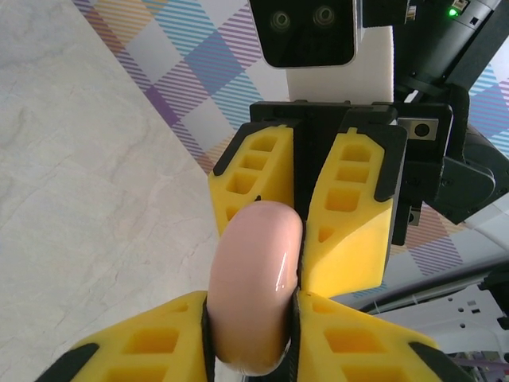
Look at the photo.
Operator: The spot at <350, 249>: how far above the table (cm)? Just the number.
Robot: 30.0
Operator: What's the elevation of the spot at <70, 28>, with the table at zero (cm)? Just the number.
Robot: 0.0
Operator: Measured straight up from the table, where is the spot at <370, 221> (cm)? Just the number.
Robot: 30.9
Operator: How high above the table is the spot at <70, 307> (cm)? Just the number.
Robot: 0.0
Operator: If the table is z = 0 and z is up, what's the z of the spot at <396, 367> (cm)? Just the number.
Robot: 30.8
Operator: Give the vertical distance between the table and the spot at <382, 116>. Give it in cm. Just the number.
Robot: 32.6
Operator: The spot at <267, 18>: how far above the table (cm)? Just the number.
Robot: 30.5
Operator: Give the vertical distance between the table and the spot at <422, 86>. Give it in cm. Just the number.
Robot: 35.5
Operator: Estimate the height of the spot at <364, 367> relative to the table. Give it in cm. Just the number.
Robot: 30.3
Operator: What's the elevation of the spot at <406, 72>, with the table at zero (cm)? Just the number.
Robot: 35.0
